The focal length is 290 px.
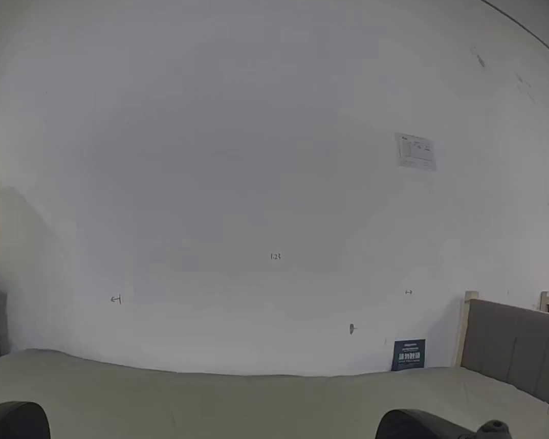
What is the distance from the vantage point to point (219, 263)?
1087 mm

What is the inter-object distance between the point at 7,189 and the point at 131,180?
69.7 centimetres

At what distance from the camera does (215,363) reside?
1021mm

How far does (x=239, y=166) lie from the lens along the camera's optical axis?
1149mm

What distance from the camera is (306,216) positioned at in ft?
3.817

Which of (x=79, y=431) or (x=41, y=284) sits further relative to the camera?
(x=41, y=284)

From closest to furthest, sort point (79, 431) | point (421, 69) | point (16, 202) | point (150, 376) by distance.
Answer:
point (79, 431) → point (150, 376) → point (16, 202) → point (421, 69)

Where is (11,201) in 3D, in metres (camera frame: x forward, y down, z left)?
(0.995, -0.150, 1.225)

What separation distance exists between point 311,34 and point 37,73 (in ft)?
4.669

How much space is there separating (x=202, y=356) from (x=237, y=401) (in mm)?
320

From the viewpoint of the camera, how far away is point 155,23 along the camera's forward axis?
1187mm

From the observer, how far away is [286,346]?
1.074m

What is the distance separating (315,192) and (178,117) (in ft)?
2.112

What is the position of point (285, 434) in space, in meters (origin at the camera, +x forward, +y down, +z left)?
(0.586, 0.524, -0.051)

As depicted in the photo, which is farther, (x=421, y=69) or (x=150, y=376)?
(x=421, y=69)

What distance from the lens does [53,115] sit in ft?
3.509

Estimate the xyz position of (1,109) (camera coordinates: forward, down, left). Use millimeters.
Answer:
(1032, -704, 1405)

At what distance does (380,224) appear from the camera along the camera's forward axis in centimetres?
120.9

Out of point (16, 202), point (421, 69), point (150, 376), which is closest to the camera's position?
point (150, 376)

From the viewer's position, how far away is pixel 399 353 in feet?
3.729

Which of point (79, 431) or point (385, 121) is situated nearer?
point (79, 431)

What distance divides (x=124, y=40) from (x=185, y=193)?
89.2 cm

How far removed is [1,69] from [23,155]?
2.346 feet
